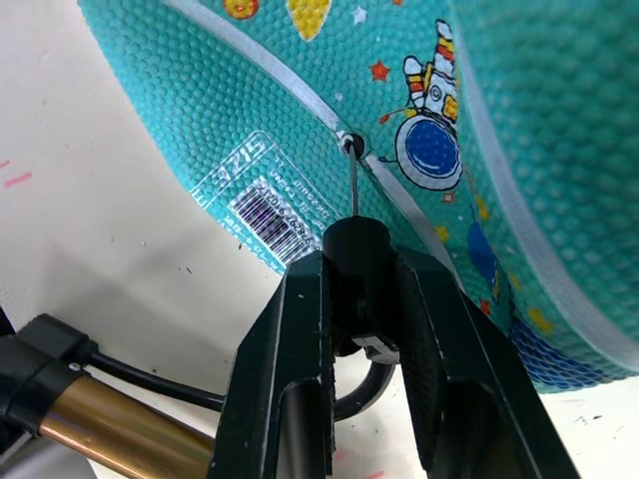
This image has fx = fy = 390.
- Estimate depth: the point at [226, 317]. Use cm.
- Roughly 19.9 centimeters.
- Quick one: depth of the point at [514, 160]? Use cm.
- It's about 6.1 centimeters away.
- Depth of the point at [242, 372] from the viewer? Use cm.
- It's roughly 6.3 centimeters from the lens.
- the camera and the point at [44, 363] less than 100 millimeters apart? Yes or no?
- No
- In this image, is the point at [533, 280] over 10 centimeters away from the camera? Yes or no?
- No
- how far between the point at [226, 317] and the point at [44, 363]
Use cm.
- approx 8.3 centimeters
